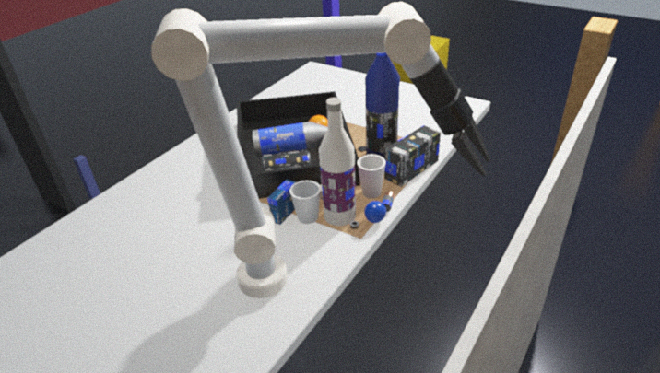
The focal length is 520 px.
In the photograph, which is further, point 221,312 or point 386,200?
point 386,200

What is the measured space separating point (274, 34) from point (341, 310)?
1.54 meters

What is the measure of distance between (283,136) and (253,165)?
14.7 centimetres

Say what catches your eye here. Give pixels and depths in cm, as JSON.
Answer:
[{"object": "cup", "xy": [306, 205], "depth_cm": 118.4}, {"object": "bottle", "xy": [382, 105], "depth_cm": 130.2}, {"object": "ball", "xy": [375, 212], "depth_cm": 118.1}, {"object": "box", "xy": [281, 203], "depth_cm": 120.5}]

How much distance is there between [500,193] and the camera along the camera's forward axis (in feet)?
8.89

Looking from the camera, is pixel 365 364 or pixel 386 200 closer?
pixel 386 200

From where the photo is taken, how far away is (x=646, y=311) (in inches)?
80.32

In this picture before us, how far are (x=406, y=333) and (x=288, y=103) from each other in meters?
1.02

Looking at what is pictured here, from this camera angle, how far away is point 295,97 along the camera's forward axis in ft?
5.24

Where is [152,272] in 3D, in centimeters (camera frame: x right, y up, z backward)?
(-37.7, -18.3, -112.6)

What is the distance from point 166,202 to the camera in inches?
52.16

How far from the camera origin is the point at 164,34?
0.73 metres

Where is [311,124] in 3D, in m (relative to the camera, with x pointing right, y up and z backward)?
(-0.048, 0.159, -1.354)

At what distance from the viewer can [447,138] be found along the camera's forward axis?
1501mm

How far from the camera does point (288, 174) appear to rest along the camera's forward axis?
4.215ft

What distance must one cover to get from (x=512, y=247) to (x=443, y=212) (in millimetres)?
1800

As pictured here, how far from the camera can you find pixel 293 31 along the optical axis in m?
0.80
